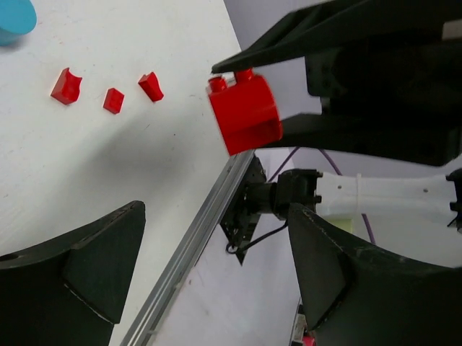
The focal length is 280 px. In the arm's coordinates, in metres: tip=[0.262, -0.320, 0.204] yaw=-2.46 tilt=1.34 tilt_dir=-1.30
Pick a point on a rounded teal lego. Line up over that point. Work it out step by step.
Rounded teal lego: pixel (18, 16)
Spot straight below the gripper: (32, 218)
Error right in the image ≈ -0.049 m
Error up in the image ≈ 0.151 m
Image right, in the arm's axes = (cos(yaw), sin(yaw)) = (cos(-2.46), sin(-2.46)) = (-0.777, -0.630)
Image up, in the arm's axes = (-sin(yaw), cos(yaw)) = (0.630, -0.777)
Move = error right × image right + error up × image up = -0.049 × (-0.777, -0.630) + 0.151 × (0.630, -0.777) = (0.133, -0.086) m
New position = tip + move = (0.262, -0.320) + (0.133, -0.086) = (0.395, -0.406) m
Length of the move = √(0.133² + (-0.086)²) = 0.158 m
Lined up before moving (within 0.02 m)? 0.158 ≥ 0.02, so no
